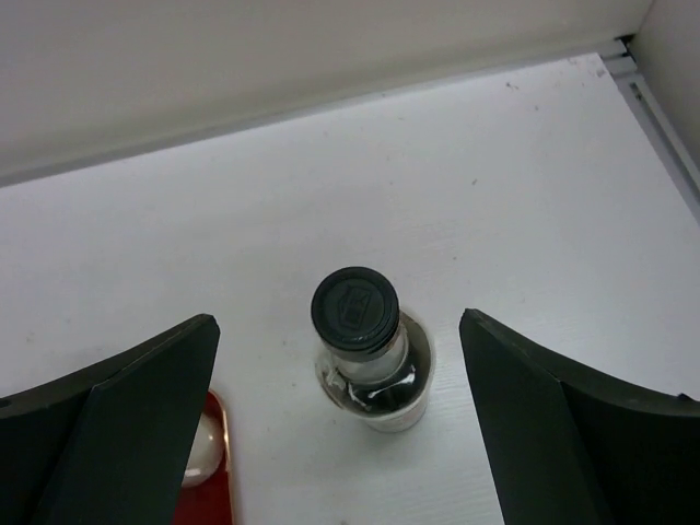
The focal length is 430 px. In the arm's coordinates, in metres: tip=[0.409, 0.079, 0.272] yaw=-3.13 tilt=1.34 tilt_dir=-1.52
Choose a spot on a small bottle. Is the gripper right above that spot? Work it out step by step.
Small bottle: pixel (375, 361)
Where the gripper would land: (337, 322)
Gap right in the image ~ 0.010 m
Gap up in the image ~ -0.007 m
Image right, in the arm's axes = (cos(yaw), sin(yaw)) = (cos(-3.13), sin(-3.13)) = (-1.000, -0.012)
Image up, in the arm's axes = (-sin(yaw), cos(yaw)) = (0.012, -1.000)
Move = gap right * image right + gap up * image up = 0.010 * (-1.000, -0.012) + (-0.007) * (0.012, -1.000) = (-0.010, 0.007) m
Target = tip + move = (0.409, 0.079) + (-0.010, 0.007) = (0.399, 0.086) m
Distance to move = sqrt((-0.010)**2 + 0.007**2) = 0.012 m
Lined up (within 0.02 m)? 0.012 < 0.02, so yes
